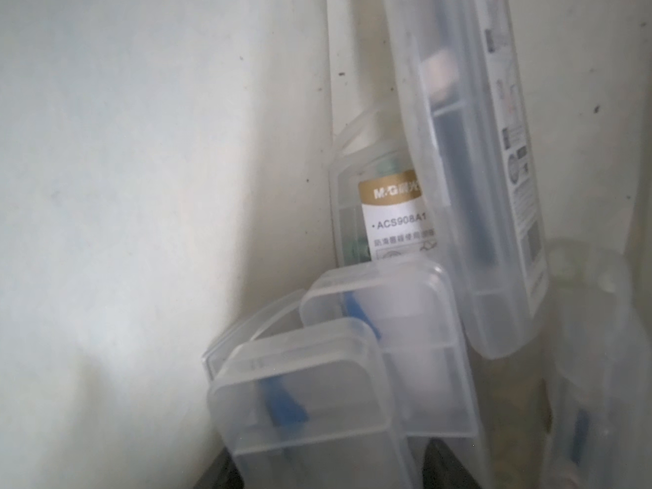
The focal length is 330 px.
From where the picture was taken, the point at column 137, row 254 is about 7.3 centimetres away.
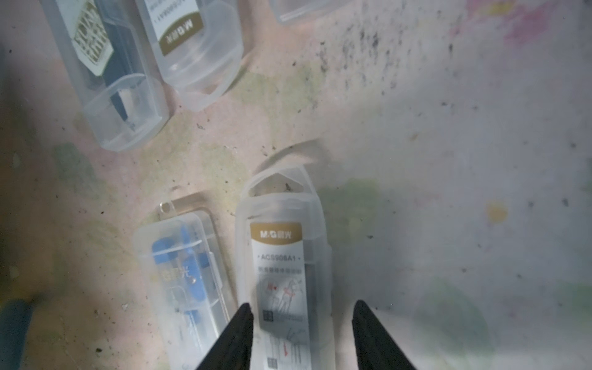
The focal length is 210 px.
From where the picture was taken, the point at column 165, row 160 is about 12.2 centimetres away.
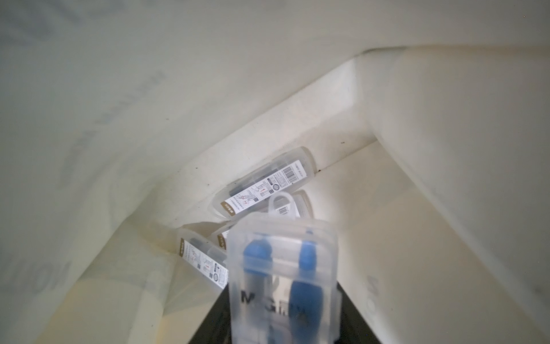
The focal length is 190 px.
From where the picture was taken, the point at column 333, row 307 is about 7.0 centimetres away.
